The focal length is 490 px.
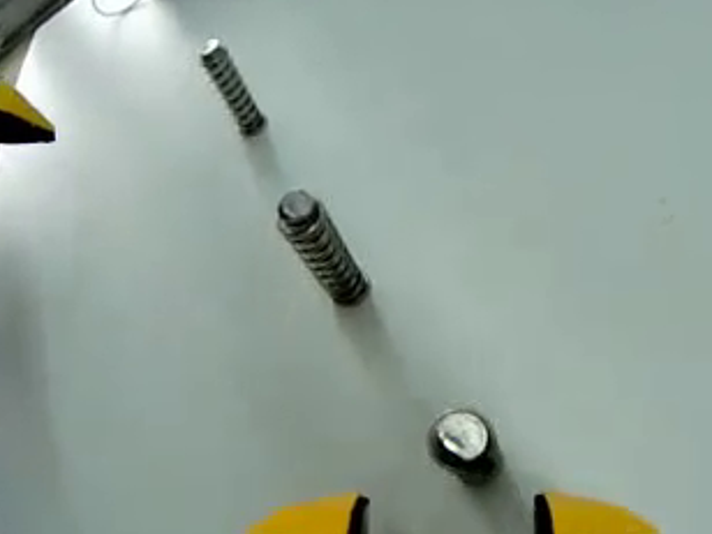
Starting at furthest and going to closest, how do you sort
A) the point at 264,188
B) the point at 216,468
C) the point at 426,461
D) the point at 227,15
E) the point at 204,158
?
the point at 227,15 → the point at 204,158 → the point at 264,188 → the point at 216,468 → the point at 426,461

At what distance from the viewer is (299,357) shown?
18.5 centimetres

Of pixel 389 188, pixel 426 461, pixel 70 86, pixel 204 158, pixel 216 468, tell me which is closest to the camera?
pixel 426 461

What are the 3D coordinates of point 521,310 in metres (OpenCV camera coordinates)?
(0.059, 0.016, 0.167)

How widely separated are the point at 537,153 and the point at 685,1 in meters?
0.181

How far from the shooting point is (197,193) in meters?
0.248

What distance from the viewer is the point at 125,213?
10.23 inches

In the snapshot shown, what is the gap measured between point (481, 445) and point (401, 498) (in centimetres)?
6.5

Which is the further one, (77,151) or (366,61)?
(77,151)

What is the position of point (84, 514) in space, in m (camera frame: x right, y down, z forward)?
(-0.132, 0.110, 0.179)

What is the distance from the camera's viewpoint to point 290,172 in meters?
0.234

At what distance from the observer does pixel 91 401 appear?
0.206 metres

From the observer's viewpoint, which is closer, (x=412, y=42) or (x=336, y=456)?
(x=336, y=456)

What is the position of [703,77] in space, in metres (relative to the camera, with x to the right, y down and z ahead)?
(0.178, -0.103, 0.194)

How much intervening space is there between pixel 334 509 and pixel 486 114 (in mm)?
186

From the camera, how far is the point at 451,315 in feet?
0.573

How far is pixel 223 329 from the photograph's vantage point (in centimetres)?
20.1

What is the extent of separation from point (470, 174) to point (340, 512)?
0.150 metres

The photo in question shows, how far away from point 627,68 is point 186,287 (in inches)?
9.69

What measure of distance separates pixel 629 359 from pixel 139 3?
555 millimetres

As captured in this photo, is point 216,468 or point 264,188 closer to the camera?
point 216,468

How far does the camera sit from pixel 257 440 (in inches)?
6.83

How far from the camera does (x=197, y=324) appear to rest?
0.207 m
